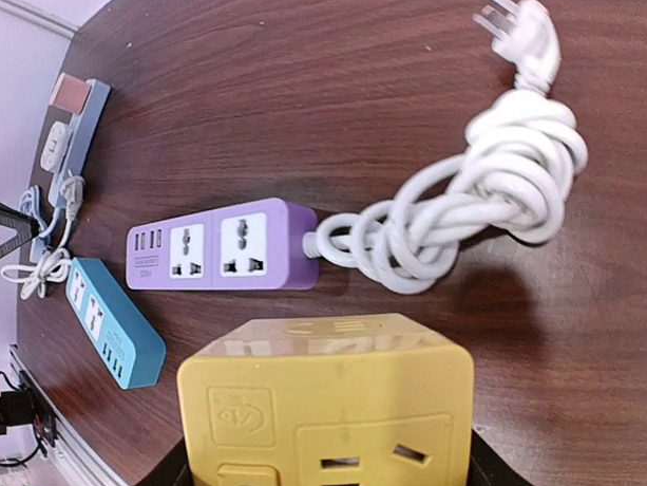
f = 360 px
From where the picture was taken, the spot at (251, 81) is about 25 cm away.
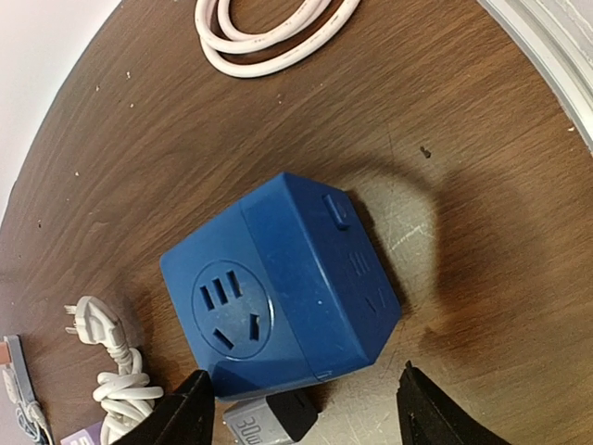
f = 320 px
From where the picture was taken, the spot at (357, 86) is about 14 cm away.
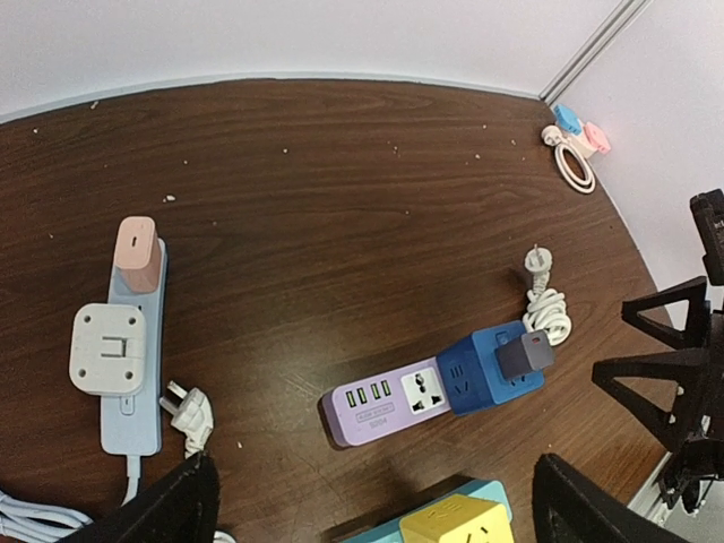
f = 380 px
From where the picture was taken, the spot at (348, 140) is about 44 cm away.
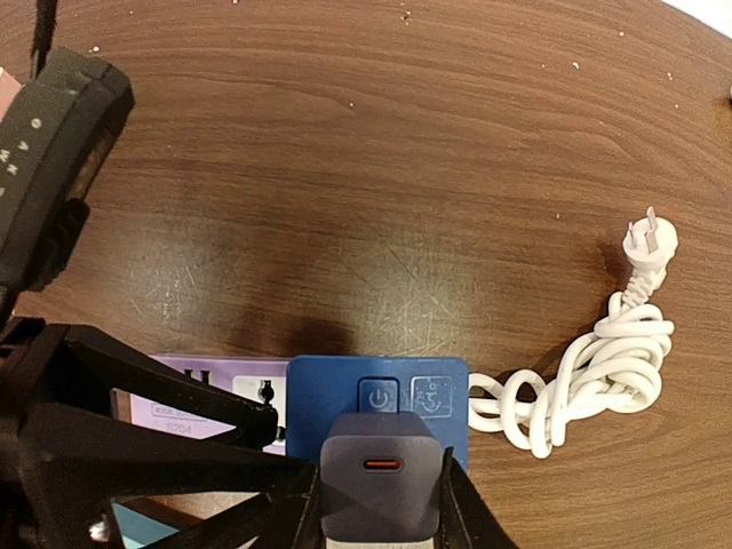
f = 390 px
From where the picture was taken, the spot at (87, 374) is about 10 cm away.
